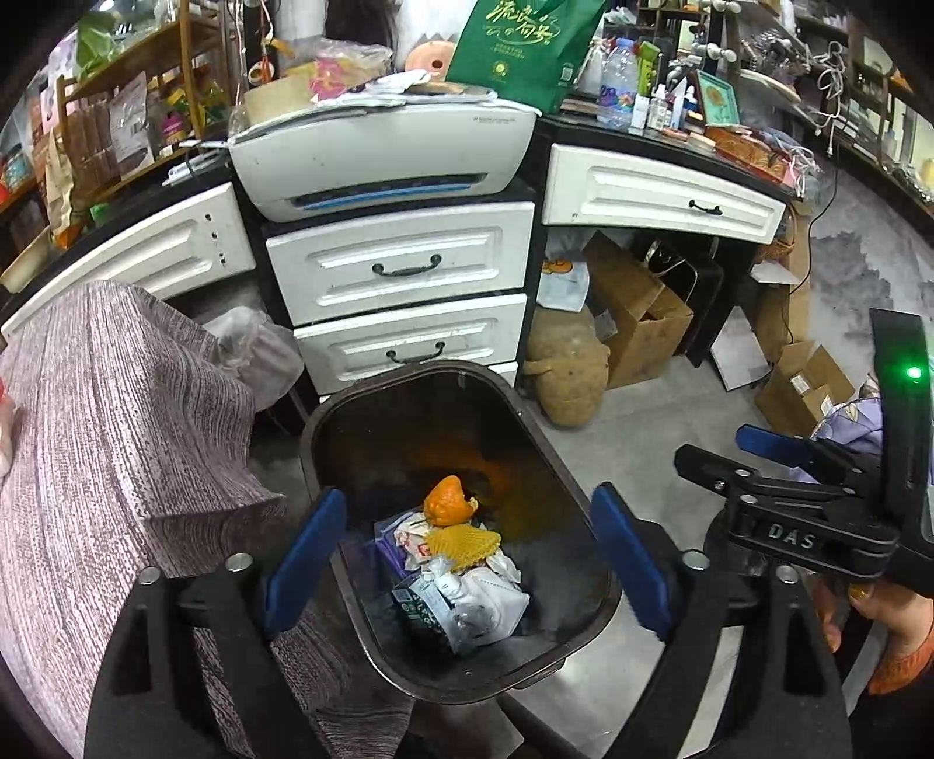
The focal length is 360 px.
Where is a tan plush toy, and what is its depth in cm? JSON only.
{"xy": [565, 362], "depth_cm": 83.7}
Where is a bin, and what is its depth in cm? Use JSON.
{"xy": [400, 431], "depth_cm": 41.3}
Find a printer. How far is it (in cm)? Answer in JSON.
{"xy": [313, 164], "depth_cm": 35.7}
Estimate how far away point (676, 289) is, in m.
0.949
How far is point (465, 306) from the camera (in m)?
0.633
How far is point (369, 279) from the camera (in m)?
0.552
